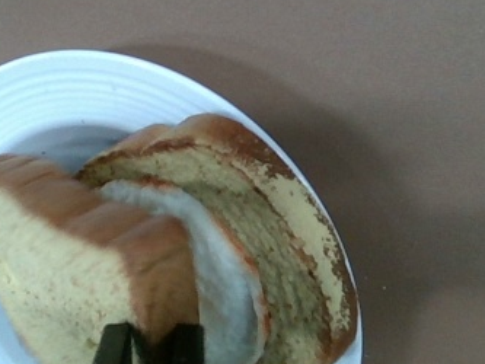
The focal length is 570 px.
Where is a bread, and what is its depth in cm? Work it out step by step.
Position in the image: (209, 155)
Opposite edges: (147, 129), (338, 356)
Size in pixels = √((338 − 147)² + (356 − 129)²) = 297 px
Actual size ≈ 9.8 cm
Distance = focal length × actual size / size in pixels = 570 × 9.8 / 297 = 18.8 cm
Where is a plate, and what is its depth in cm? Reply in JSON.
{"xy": [63, 104], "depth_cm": 22.1}
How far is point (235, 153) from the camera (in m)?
0.176
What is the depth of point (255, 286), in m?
0.179
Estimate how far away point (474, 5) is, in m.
0.186
